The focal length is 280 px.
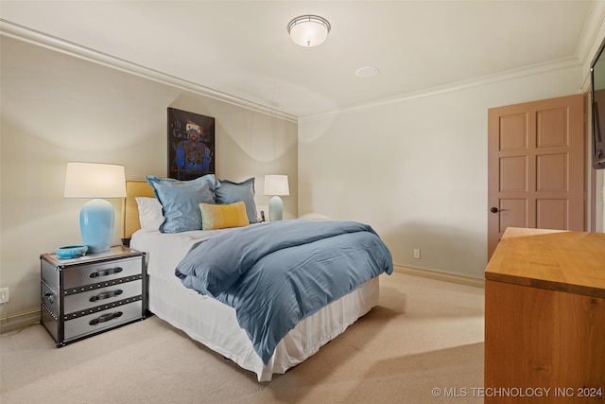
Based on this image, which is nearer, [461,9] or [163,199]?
[461,9]

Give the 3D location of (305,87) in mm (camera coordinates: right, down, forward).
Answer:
(43, -1471, 3648)

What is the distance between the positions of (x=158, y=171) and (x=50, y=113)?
104cm

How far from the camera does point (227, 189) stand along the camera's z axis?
3.24m

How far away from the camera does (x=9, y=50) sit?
2.28 m

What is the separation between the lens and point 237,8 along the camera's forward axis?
206cm

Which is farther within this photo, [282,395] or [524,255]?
[282,395]

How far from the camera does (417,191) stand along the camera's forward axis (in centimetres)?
385

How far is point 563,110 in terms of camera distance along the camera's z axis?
9.20ft

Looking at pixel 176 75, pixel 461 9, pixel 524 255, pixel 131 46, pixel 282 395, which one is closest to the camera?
pixel 524 255

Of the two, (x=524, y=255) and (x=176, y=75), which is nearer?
(x=524, y=255)

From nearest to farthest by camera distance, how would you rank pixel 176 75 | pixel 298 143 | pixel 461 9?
pixel 461 9 < pixel 176 75 < pixel 298 143

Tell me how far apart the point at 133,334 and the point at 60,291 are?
2.03 ft

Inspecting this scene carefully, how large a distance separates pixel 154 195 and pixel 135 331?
137cm

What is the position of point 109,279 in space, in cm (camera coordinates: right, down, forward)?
(-159, 64, 233)

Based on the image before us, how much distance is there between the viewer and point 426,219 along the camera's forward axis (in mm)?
3781

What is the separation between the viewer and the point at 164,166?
10.8 feet

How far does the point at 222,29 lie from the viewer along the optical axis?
232cm

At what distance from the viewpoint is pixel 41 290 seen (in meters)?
2.44

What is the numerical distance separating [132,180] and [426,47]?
3204mm

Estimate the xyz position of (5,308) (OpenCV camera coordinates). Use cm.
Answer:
(-239, 86, 228)

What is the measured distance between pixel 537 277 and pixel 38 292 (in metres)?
3.41

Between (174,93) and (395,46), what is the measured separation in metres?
2.49
